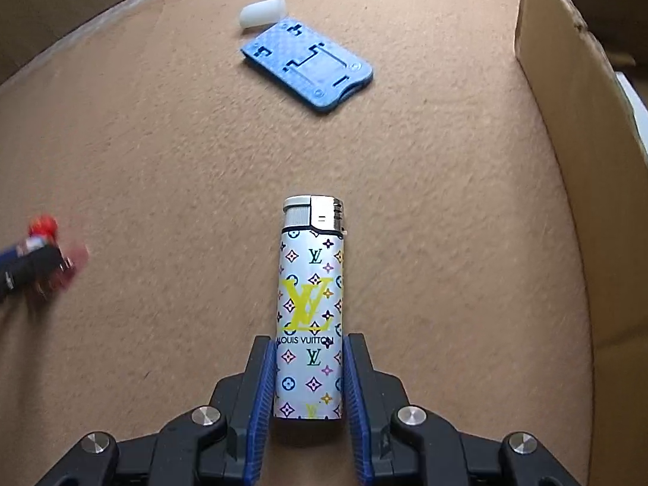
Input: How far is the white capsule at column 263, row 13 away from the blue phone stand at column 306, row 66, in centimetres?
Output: 6.6
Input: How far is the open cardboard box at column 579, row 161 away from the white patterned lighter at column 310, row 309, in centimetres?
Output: 11.2
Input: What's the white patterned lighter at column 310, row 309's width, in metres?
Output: 0.022
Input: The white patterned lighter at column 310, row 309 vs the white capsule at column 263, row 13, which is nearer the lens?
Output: white patterned lighter
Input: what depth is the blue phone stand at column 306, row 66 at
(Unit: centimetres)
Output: 17.4
